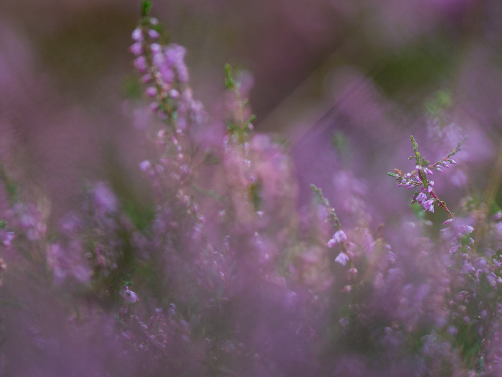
From the viewpoint of this photo, the in-focus heather sprig at x=164, y=73 is 9 inches away.
